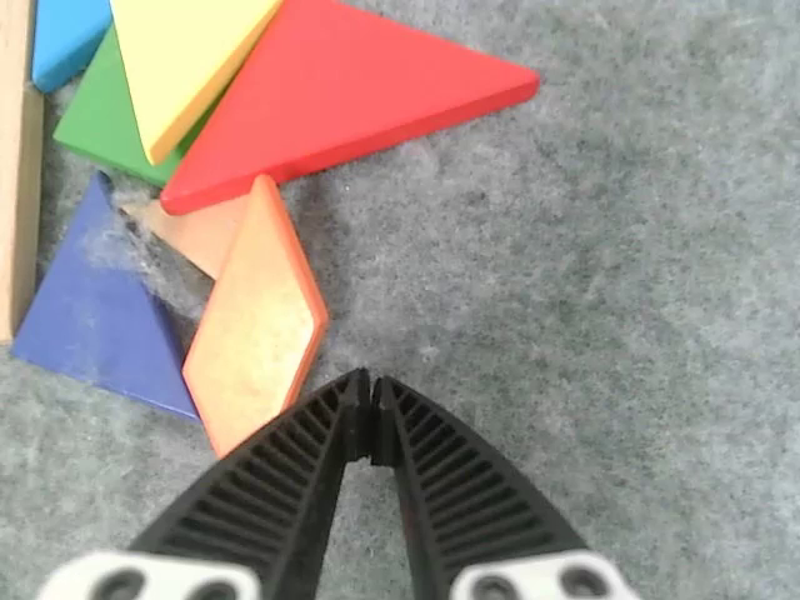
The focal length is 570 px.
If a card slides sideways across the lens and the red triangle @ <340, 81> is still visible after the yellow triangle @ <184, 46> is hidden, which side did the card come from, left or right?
Left.
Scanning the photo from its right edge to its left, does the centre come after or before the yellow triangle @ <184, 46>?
Before.
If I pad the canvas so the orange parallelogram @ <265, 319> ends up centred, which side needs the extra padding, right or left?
Left.
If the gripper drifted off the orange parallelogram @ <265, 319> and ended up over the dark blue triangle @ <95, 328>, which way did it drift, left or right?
Left.
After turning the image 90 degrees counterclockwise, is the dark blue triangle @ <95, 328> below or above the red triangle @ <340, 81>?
Below.
